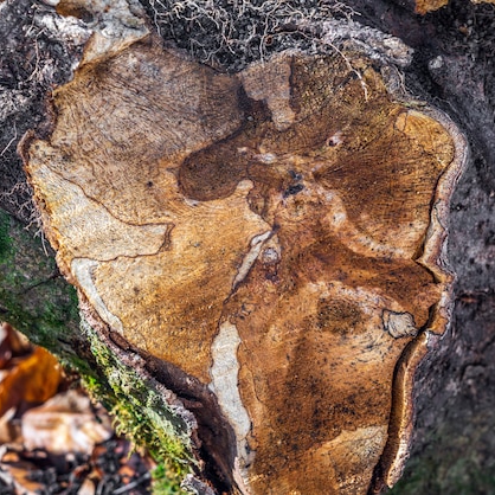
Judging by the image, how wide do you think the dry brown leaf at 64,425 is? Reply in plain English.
From the image, the width of the dry brown leaf at 64,425 is estimated at 55 millimeters.

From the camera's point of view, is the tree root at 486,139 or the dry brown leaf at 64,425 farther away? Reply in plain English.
Of the dry brown leaf at 64,425 and the tree root at 486,139, the one sitting further away is the dry brown leaf.

